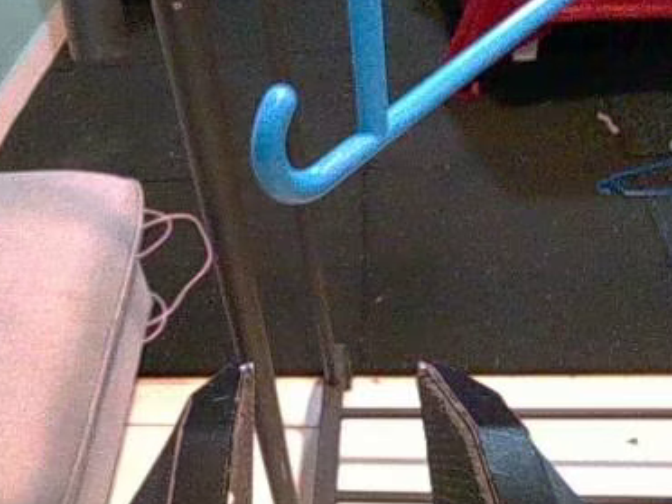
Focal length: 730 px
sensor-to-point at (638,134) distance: 139.0 cm
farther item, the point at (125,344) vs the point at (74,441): the point at (125,344)
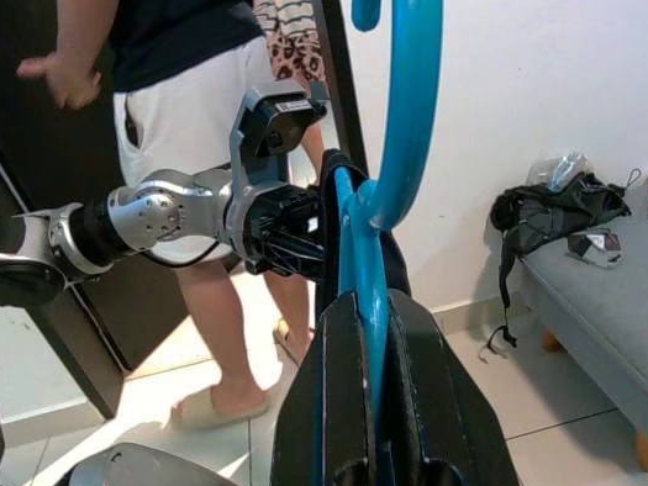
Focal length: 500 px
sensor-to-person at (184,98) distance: 87.4 cm
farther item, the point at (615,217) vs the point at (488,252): the point at (488,252)
